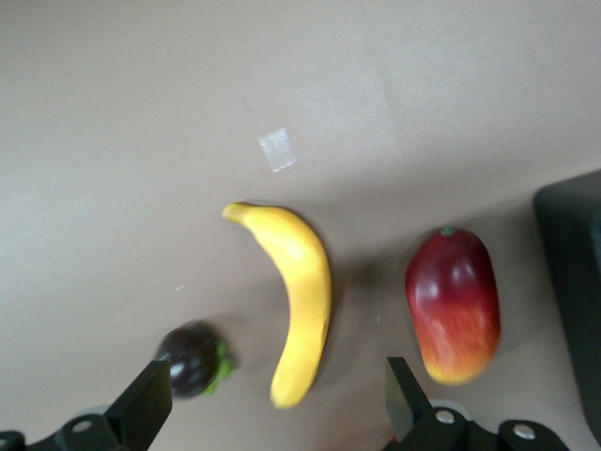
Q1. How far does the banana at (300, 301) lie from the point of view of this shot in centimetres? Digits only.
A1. 29.1

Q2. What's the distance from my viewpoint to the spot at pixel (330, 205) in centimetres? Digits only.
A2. 29.8

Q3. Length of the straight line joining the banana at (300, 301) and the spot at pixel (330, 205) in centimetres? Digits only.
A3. 8.1

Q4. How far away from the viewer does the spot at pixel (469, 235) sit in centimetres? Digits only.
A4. 25.5

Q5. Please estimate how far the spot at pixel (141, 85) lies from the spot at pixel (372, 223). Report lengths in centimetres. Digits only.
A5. 22.4

